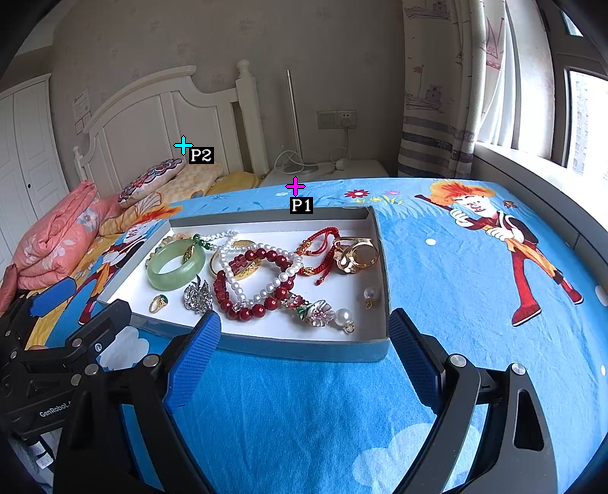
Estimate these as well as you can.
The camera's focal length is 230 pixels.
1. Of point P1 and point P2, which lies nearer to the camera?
point P1
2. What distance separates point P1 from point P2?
about 37.8 inches
